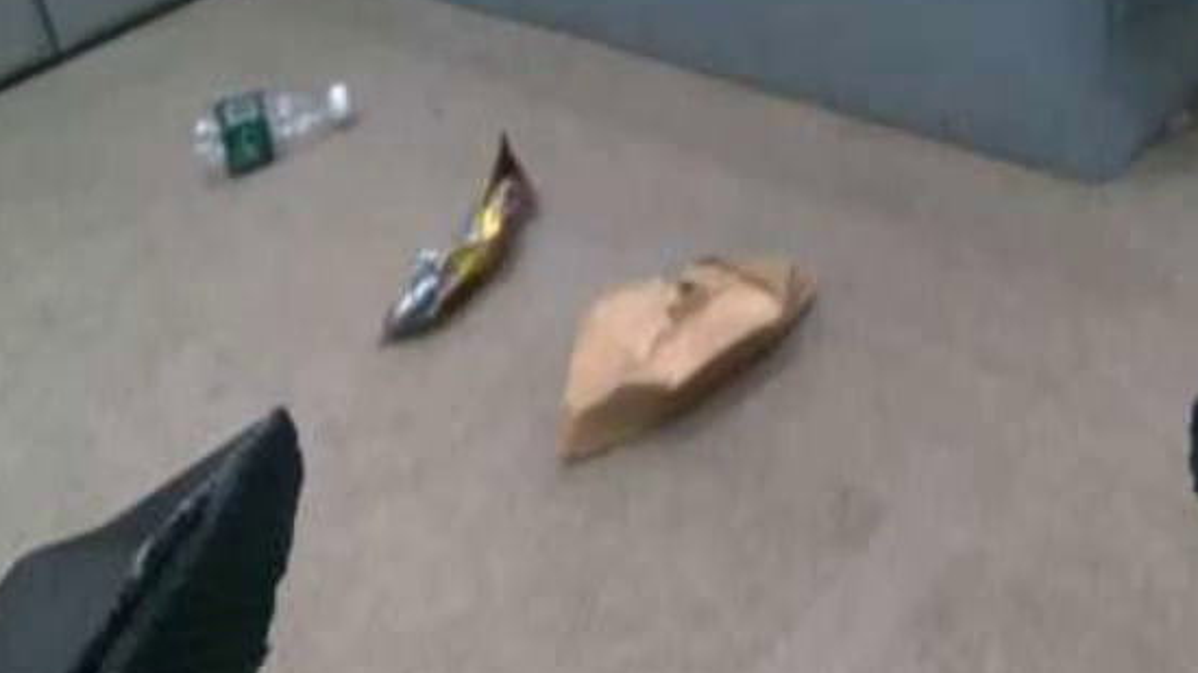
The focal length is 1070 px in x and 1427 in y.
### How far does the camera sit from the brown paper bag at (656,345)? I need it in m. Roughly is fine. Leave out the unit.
0.69

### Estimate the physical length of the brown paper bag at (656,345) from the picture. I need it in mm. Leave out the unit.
182

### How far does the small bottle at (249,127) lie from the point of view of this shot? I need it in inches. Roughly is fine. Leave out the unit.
43

